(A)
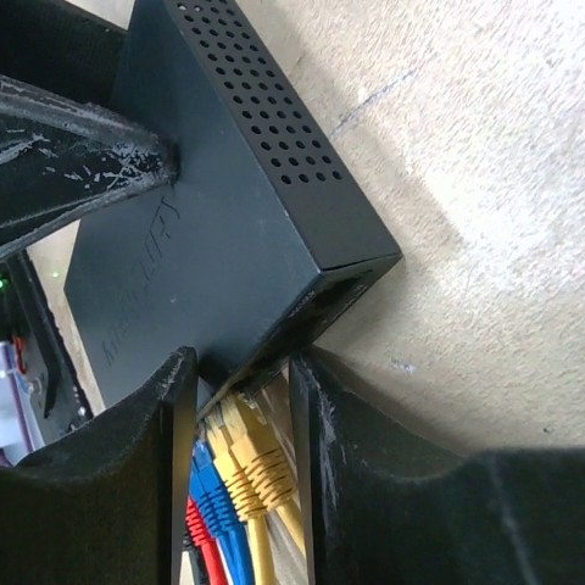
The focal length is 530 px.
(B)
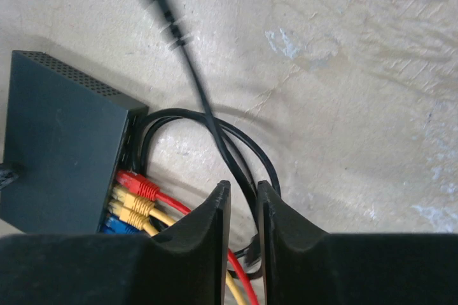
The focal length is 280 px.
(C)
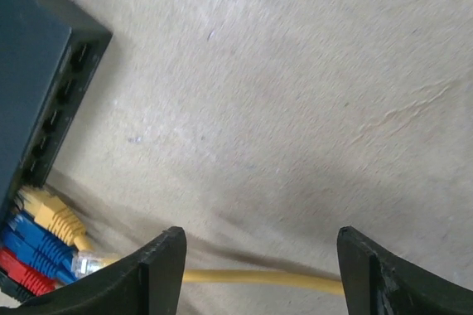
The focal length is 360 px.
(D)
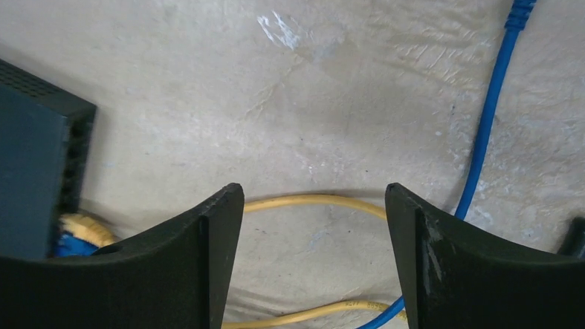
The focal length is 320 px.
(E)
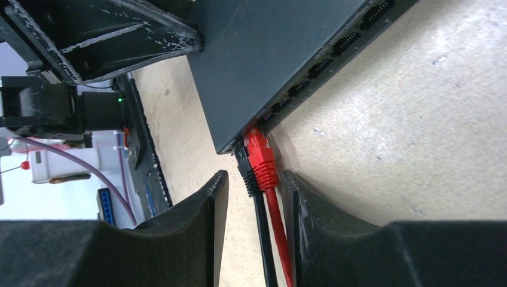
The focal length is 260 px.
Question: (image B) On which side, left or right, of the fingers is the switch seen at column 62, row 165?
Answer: left

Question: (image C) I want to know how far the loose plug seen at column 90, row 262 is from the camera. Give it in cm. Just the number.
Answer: 18.1

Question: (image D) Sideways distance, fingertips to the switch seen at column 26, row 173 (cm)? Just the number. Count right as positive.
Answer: -18.0

